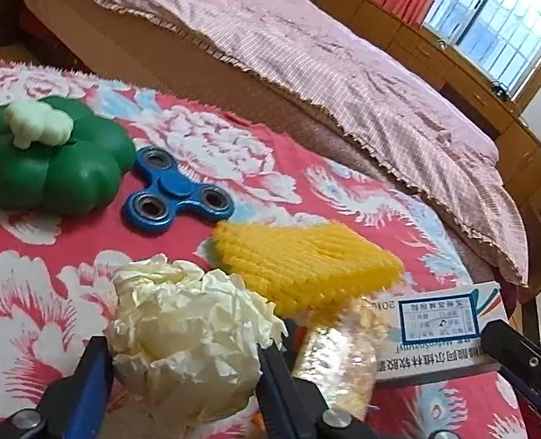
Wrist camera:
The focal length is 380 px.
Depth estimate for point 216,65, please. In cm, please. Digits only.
84.0

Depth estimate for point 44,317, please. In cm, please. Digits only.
13.5

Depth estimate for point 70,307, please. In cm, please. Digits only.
14.5

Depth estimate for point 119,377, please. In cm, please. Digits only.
9.9

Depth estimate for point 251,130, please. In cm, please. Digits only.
34.1

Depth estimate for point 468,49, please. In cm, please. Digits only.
288.5

